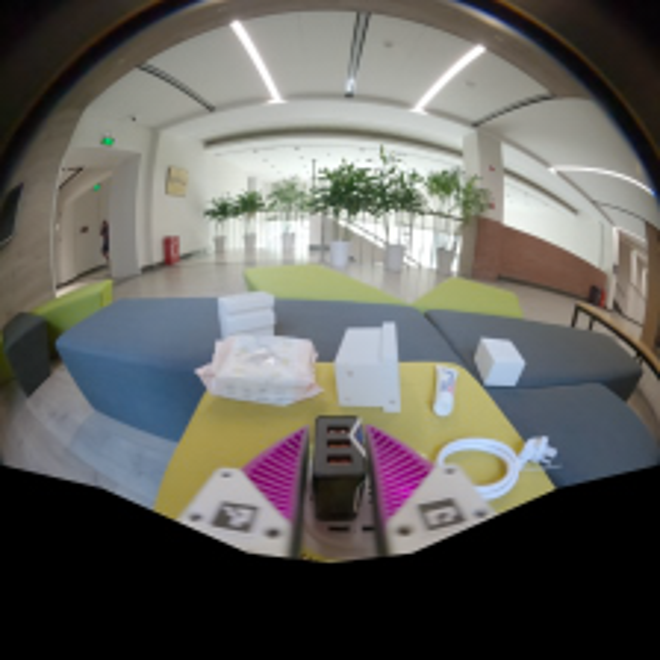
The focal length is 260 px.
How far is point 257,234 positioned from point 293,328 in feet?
19.22

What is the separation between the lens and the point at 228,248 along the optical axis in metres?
6.04

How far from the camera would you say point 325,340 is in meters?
0.59

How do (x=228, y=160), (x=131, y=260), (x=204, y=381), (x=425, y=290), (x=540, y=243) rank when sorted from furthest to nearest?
(x=228, y=160) > (x=540, y=243) > (x=131, y=260) > (x=425, y=290) > (x=204, y=381)

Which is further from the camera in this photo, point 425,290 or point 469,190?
point 469,190

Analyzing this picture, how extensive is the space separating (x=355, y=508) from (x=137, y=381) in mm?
648

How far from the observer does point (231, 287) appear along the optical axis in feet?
9.50

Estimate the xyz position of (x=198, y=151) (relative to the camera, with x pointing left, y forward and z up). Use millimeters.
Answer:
(3228, 4517, 4356)

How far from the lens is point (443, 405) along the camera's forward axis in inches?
11.37

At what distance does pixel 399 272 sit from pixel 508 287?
2187 millimetres

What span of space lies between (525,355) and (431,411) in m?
0.45

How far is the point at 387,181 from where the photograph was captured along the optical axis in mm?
3463

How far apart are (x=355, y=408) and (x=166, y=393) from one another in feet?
1.58

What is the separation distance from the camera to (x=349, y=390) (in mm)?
302

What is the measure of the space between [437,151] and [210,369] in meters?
6.94

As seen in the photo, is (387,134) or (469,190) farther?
(387,134)

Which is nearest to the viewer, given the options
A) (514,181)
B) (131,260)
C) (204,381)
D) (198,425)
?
(198,425)

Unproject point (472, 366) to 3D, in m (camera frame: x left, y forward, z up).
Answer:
(-0.316, 0.507, -0.083)

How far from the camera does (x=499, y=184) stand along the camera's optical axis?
3639 mm

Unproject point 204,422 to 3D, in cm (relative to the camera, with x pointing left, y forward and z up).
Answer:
(15.4, 27.3, -11.4)

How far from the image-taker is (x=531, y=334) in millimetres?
663

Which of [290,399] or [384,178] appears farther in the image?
[384,178]

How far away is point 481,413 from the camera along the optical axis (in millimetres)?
297
